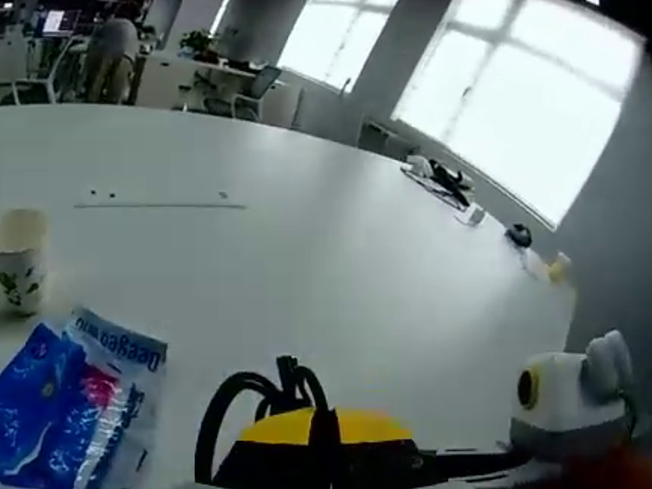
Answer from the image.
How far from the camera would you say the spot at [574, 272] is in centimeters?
165.4
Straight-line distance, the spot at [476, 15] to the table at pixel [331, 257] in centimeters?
289.3
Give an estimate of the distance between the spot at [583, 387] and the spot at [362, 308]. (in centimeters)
32.0
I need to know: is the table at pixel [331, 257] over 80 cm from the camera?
No
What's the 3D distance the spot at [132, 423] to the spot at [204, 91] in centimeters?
422.4
